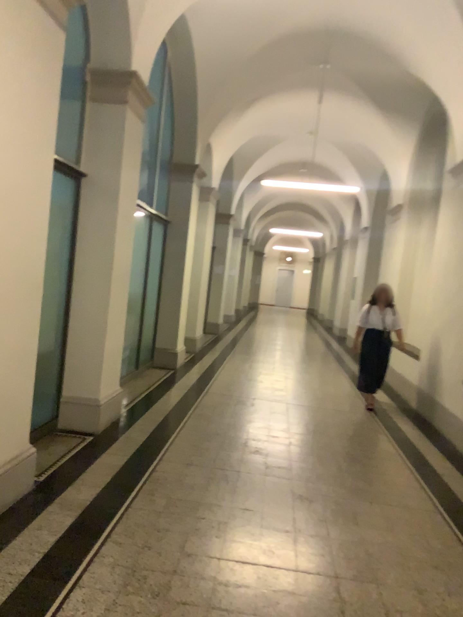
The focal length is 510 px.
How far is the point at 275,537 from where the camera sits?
2.87 meters

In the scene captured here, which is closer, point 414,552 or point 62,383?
point 414,552

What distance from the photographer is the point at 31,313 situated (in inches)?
117

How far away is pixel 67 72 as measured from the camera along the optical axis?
419cm

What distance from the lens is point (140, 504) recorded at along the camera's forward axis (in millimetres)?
3107

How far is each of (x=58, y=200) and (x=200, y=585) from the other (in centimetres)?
318

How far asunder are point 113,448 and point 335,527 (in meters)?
1.80

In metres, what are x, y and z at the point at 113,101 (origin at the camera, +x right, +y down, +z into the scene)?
(-1.00, -1.71, 4.34)

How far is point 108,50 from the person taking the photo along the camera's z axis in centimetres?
425

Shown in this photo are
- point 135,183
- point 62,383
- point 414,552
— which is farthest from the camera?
point 135,183

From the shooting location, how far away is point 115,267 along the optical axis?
4395 millimetres

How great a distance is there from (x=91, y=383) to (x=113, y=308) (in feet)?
2.21

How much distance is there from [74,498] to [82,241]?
7.06 feet

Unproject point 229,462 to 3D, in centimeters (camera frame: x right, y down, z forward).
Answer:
(-1, 125, 396)

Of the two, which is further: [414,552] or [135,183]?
[135,183]

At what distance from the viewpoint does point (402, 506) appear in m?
3.45

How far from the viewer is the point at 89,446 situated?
4.01 metres

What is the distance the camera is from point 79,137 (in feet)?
14.1

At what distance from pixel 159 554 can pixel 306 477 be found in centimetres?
153

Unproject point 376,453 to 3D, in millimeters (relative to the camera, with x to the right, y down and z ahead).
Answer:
(1281, 1333, 4477)

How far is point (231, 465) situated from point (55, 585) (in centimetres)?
185

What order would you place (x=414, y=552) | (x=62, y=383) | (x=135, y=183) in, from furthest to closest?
(x=135, y=183)
(x=62, y=383)
(x=414, y=552)
